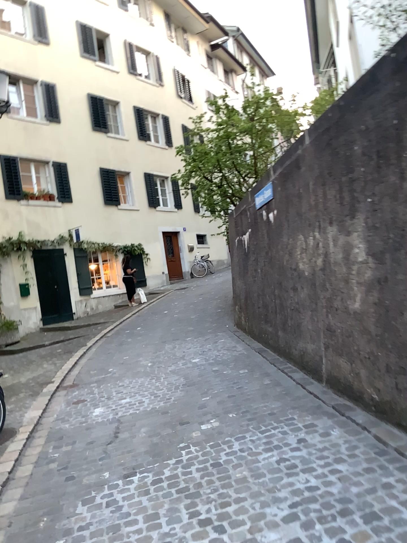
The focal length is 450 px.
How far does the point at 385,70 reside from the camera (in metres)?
3.01

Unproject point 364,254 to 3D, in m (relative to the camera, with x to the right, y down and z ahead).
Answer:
(1.22, -0.08, 3.41)

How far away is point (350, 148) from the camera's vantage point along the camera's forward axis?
358 centimetres

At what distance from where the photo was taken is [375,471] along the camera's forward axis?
8.72ft

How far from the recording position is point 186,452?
3.31 meters

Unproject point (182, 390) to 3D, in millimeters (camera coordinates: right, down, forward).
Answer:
(-217, 1337, 4840)

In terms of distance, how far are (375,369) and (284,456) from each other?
0.94 m

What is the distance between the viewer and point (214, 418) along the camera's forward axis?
3.90 meters

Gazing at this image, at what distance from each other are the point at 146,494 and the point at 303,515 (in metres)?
0.99

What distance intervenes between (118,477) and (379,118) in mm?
3024

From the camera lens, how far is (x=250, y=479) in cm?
277

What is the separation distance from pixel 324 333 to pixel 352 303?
647 millimetres

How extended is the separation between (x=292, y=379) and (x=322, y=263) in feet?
4.16

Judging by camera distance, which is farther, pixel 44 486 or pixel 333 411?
pixel 333 411

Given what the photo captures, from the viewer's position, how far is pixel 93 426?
4.16m

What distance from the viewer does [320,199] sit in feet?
13.7

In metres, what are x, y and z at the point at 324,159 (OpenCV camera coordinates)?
(1.09, -0.96, 4.05)

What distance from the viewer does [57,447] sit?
378cm

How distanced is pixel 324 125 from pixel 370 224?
1226 millimetres
